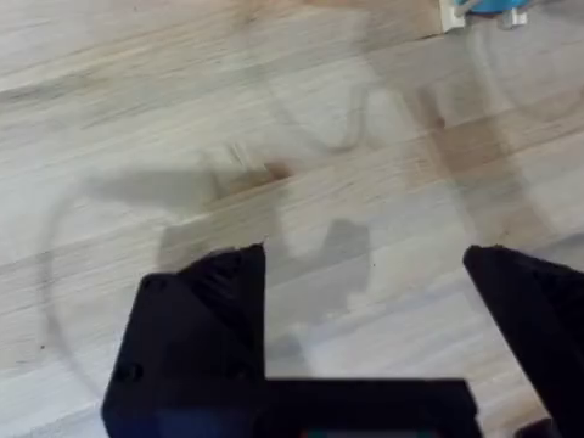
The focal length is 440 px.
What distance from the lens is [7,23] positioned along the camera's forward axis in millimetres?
357

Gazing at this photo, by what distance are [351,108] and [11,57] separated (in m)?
0.299

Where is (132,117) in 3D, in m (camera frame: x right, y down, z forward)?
(-0.140, -0.089, 0.380)

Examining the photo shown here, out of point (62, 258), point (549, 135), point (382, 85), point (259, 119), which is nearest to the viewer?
point (62, 258)

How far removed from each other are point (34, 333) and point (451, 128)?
429mm

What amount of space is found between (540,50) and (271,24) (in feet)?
0.925

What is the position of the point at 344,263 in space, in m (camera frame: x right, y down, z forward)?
(0.050, 0.042, 0.425)

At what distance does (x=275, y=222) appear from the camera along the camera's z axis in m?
0.410

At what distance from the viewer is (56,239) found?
0.366 meters

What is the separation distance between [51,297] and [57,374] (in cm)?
6.6

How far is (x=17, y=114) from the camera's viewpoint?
35.8 centimetres

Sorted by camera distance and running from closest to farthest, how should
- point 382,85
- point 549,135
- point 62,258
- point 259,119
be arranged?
point 62,258
point 259,119
point 382,85
point 549,135

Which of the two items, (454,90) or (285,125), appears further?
(454,90)

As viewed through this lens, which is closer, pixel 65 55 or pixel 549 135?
pixel 65 55

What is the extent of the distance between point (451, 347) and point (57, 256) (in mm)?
381

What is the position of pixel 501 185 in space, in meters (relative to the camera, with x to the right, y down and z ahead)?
(0.212, -0.034, 0.464)

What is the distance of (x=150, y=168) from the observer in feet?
1.258

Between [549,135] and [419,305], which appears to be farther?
[549,135]

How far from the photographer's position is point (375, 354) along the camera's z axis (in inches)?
17.03

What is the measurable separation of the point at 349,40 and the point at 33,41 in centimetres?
28.0

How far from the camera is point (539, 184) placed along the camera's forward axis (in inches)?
18.66

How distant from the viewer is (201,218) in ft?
1.292

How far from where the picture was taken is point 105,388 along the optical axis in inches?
14.76
